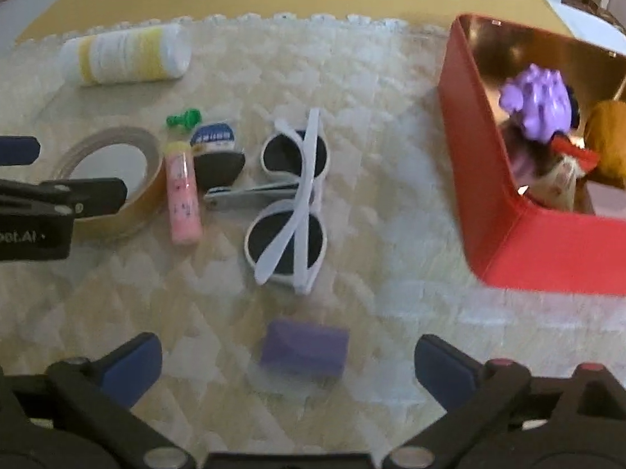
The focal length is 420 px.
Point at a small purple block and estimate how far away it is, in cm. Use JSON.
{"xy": [304, 347], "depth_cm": 17.4}
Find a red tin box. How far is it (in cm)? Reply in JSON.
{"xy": [599, 253], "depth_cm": 16.1}
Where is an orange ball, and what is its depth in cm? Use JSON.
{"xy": [618, 140], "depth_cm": 19.9}
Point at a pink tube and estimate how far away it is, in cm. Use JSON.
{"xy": [183, 200], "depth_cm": 21.7}
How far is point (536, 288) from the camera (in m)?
0.196
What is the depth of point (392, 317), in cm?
19.6
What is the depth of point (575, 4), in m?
2.003
